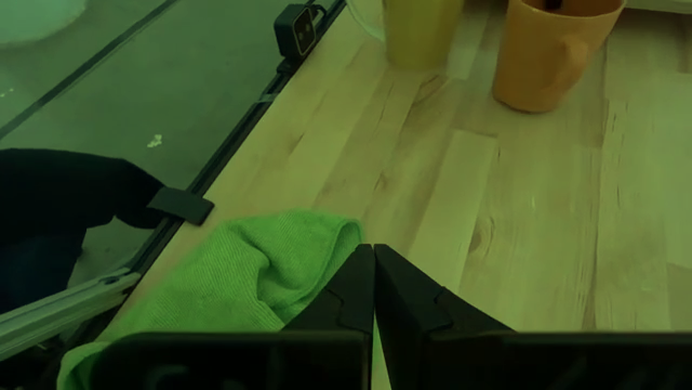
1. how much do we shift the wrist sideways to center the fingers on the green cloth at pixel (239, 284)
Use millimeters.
left: 80 mm
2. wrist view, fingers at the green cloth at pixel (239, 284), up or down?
down
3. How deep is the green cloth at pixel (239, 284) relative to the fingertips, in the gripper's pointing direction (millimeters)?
approx. 104 mm
